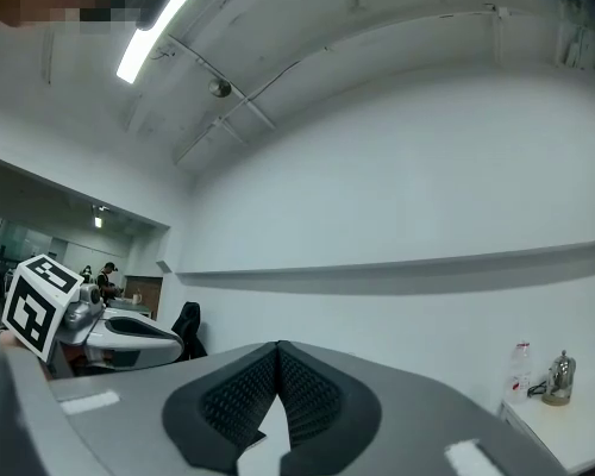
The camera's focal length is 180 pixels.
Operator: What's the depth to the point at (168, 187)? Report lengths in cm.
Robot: About 223.5 cm.
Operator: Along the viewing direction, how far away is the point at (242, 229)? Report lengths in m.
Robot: About 1.520 m.
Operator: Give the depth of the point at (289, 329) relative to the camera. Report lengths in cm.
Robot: About 113.0 cm.
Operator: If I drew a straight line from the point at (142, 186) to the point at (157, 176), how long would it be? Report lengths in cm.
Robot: About 27.7 cm.
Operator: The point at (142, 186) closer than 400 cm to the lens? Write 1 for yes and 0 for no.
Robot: 1
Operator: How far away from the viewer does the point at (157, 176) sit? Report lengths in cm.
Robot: About 210.8 cm.
